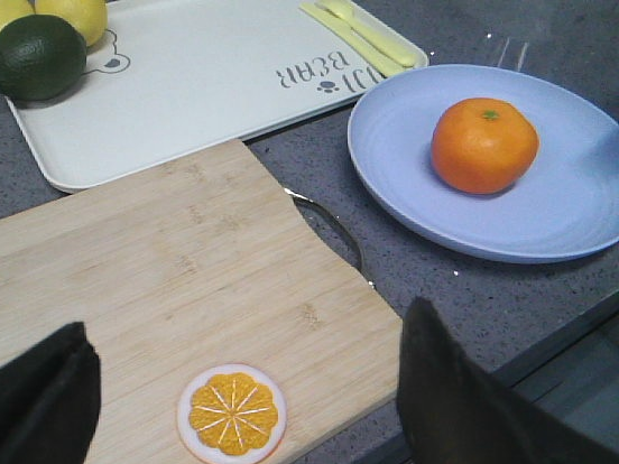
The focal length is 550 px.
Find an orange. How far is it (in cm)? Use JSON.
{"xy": [486, 142], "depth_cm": 39.1}
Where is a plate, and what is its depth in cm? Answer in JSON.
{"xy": [557, 215], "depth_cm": 41.5}
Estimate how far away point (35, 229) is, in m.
0.383
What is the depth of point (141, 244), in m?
0.378
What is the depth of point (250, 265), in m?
0.368
